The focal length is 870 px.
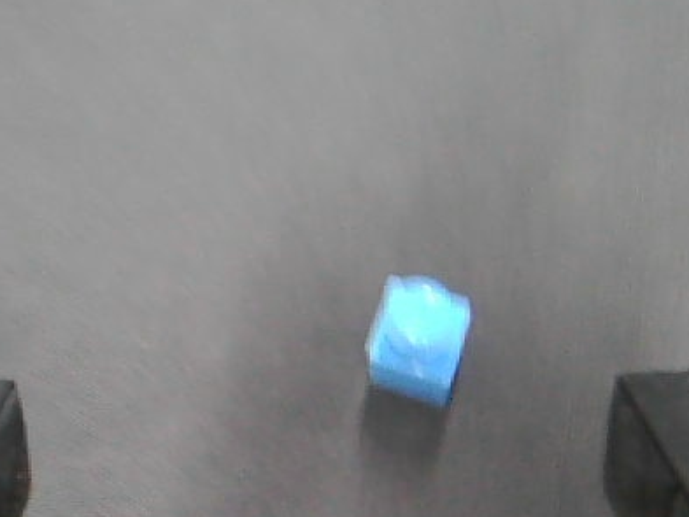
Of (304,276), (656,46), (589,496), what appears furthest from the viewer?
(656,46)

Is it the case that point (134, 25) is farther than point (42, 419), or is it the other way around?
point (134, 25)

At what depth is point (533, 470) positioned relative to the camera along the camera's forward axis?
0.334 metres

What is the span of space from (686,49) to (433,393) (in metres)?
0.197

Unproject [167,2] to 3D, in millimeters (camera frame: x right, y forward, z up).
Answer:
(-86, 412, 124)

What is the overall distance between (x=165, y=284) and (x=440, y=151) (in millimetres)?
132

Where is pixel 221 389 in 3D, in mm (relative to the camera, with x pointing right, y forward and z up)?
(-49, 350, -52)

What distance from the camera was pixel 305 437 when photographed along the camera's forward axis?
0.342 m

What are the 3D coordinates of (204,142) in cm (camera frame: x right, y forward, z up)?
(-6.3, 38.7, 5.2)

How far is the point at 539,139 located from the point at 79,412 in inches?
8.80

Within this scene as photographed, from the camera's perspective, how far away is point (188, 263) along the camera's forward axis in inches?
14.48

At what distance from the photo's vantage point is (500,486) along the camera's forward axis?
1.091 feet

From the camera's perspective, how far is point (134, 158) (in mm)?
385

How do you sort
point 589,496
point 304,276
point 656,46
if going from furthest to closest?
1. point 656,46
2. point 304,276
3. point 589,496

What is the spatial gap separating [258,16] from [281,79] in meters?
0.037

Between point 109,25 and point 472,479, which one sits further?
point 109,25

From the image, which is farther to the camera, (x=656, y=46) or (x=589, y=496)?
(x=656, y=46)

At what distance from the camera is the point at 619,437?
118 millimetres

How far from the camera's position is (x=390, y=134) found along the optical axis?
1.262 feet

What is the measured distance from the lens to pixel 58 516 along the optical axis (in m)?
0.334

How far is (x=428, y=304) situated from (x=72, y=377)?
0.151 m

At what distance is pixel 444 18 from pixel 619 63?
8.1 centimetres

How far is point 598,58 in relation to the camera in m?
0.393
